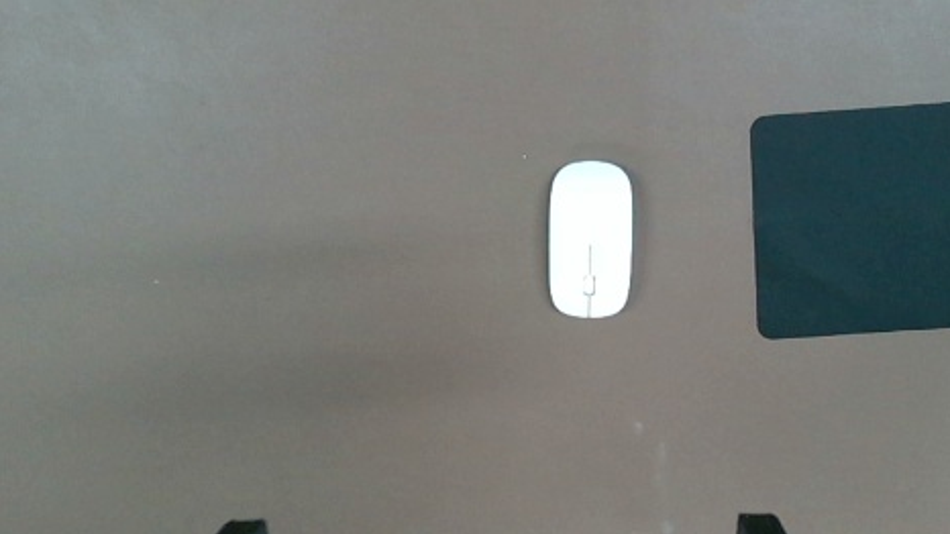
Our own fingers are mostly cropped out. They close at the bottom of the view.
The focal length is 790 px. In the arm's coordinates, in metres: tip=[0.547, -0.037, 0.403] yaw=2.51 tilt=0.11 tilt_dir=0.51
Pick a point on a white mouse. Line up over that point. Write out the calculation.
White mouse: at (588, 192)
Spot straight below the gripper: (567, 214)
Gap right in the picture ≈ 0.015 m
Gap up in the picture ≈ 0.016 m
Picture right, in the arm's axes = (cos(yaw), sin(yaw)) = (cos(2.51), sin(2.51)) = (-0.807, 0.590)
Picture up, in the arm's axes = (-sin(yaw), cos(yaw)) = (-0.590, -0.807)
Move = gap right · picture right + gap up · picture up = 0.015 · (-0.807, 0.590) + 0.016 · (-0.590, -0.807) = (-0.022, -0.004) m
Target = tip + move = (0.547, -0.037) + (-0.022, -0.004) = (0.525, -0.041) m
Distance to move = √((-0.022)² + (-0.004)²) = 0.022 m
Lined up to begin with (within 0.02 m)? 0.022 ≥ 0.02, so no
